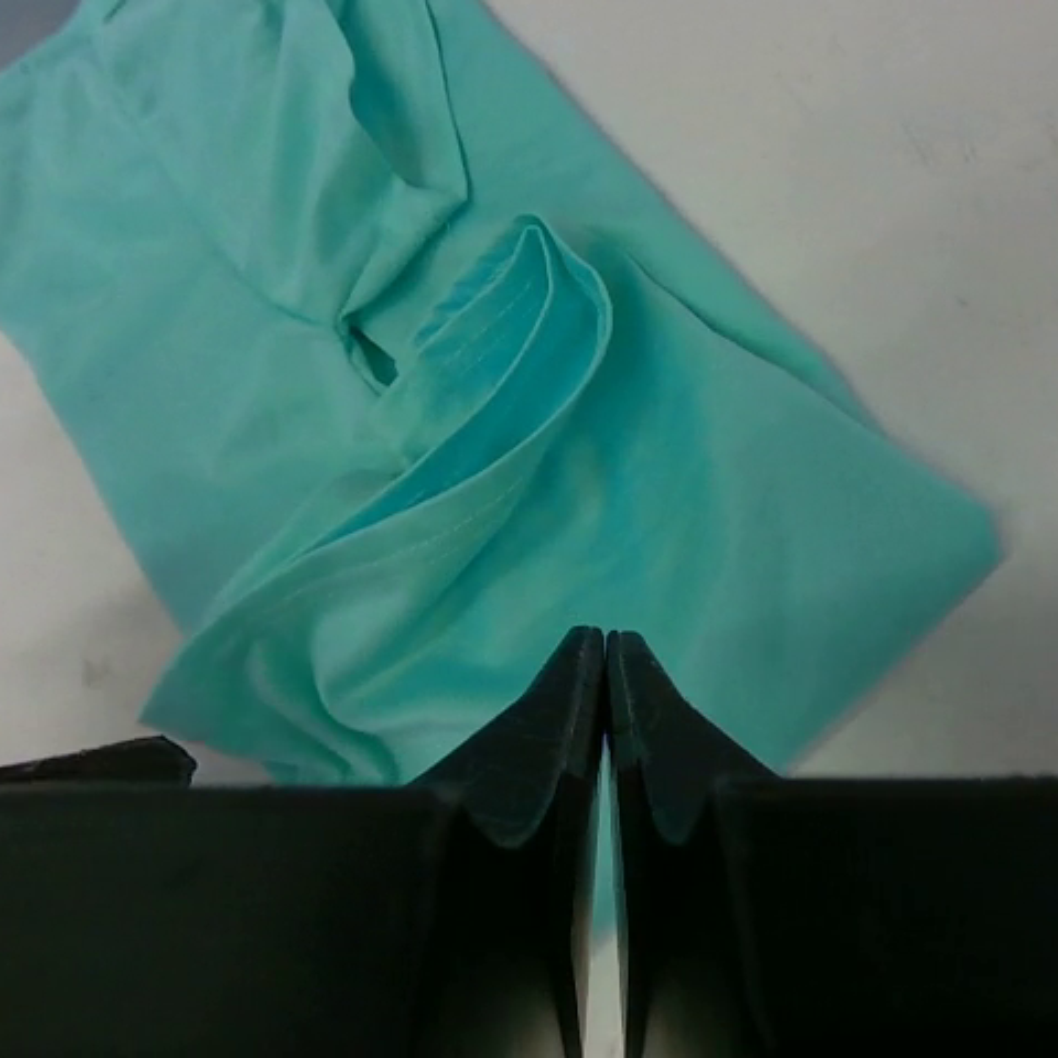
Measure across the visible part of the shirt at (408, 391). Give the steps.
True size: about 22.3 cm
Edges: (179, 621), (633, 167)
Size in the image = sqrt((633 - 179)^2 + (621 - 167)^2) = 642 px
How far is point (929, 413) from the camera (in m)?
0.236
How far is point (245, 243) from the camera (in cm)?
30.5
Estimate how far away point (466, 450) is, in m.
0.239
